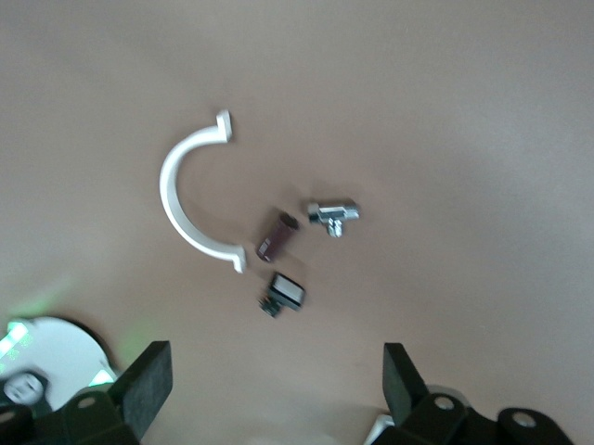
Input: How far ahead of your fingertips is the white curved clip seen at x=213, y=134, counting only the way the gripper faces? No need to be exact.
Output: In the pointing direction, the distance still to close between the jaws and the white curved clip seen at x=213, y=134 is 0.25 meters.
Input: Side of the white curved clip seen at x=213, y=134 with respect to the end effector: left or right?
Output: Relative to the gripper, the white curved clip seen at x=213, y=134 is on the left.
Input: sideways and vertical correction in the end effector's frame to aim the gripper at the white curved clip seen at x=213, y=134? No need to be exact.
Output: The alignment correction needed for the white curved clip seen at x=213, y=134 in the tool frame is 0.09 meters to the left and 0.14 meters up.
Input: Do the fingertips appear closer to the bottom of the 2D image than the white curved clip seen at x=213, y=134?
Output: Yes.
